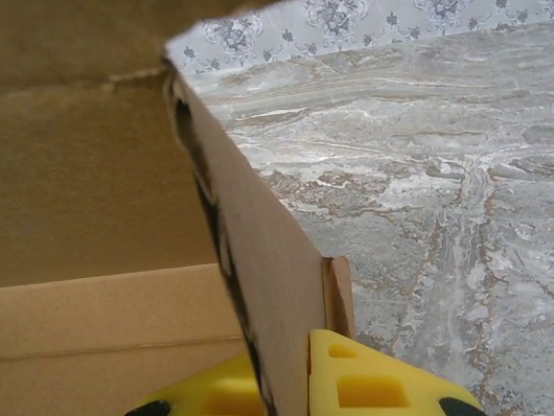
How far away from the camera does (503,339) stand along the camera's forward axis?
0.610ft

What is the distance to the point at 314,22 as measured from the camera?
443 millimetres

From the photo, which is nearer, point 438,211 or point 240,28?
point 438,211

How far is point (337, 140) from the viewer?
1.057 ft

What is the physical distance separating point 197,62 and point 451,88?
0.289 meters

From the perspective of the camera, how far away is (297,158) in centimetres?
31.7

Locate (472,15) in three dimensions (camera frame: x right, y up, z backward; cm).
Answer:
(21.4, 21.1, -42.8)

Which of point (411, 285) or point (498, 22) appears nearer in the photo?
point (411, 285)

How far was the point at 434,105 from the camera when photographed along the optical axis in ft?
1.087

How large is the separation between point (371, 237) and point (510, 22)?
0.354 metres

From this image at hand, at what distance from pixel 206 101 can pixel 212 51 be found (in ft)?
0.321

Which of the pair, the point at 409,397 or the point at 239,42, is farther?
the point at 239,42

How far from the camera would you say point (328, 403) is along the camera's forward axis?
0.063 metres

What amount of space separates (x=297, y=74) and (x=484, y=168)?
22.0cm

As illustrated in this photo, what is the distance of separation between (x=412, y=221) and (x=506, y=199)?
0.198 feet

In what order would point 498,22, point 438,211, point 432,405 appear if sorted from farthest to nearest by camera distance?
1. point 498,22
2. point 438,211
3. point 432,405

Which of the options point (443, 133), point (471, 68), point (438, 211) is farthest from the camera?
point (471, 68)

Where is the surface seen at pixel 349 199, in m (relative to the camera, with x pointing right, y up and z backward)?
(0.049, 0.006, -0.273)

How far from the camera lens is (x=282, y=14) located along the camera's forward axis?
439 millimetres

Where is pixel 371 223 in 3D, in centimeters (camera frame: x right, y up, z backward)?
(6.0, -0.9, -25.4)

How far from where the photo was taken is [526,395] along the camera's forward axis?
16.8 cm

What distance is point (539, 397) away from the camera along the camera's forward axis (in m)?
0.166

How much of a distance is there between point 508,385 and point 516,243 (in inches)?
3.28
